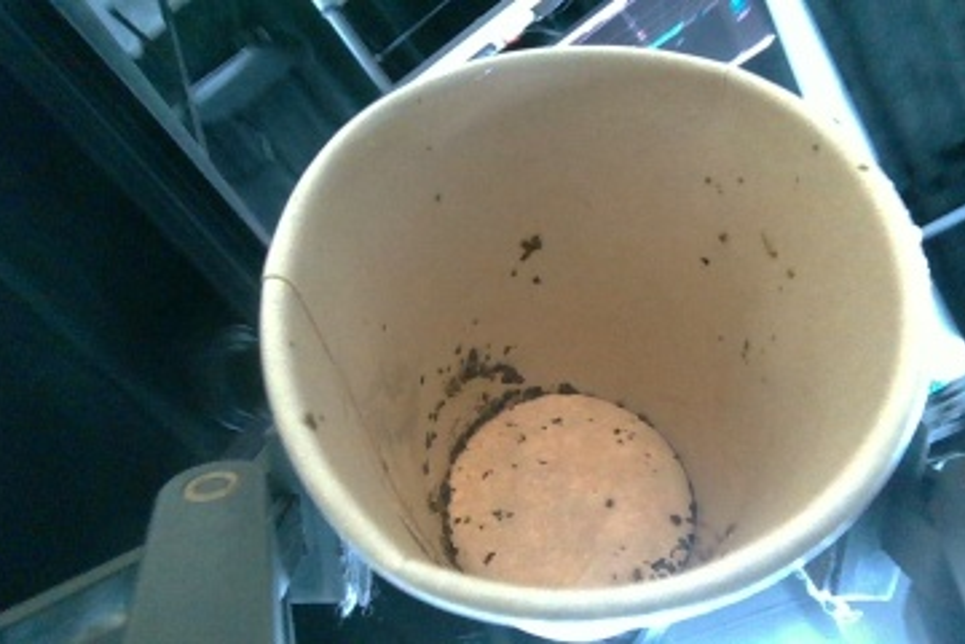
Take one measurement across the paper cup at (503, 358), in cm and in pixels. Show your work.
Real span ~ 7.7 cm
Edge pixels: (274, 412), (925, 261)
Span in pixels = sqrt((925 - 274)**2 + (412 - 261)**2) = 668 px
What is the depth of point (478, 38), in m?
1.366
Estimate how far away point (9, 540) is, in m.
0.961
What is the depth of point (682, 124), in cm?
9.2
